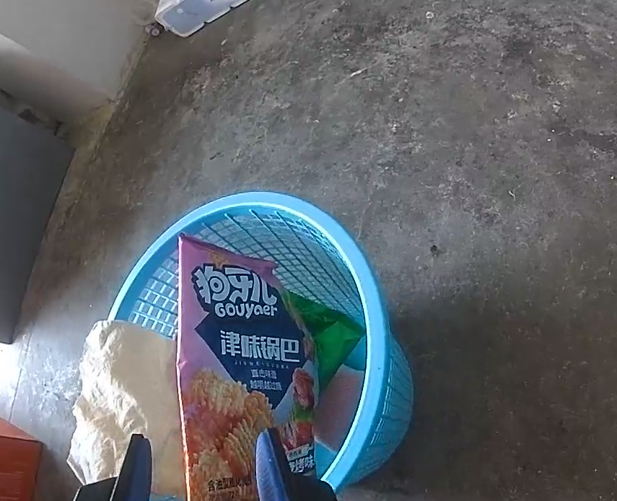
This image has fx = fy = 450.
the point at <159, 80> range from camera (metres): 0.945
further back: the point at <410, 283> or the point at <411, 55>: point at <411, 55>
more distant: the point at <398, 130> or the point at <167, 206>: point at <167, 206>
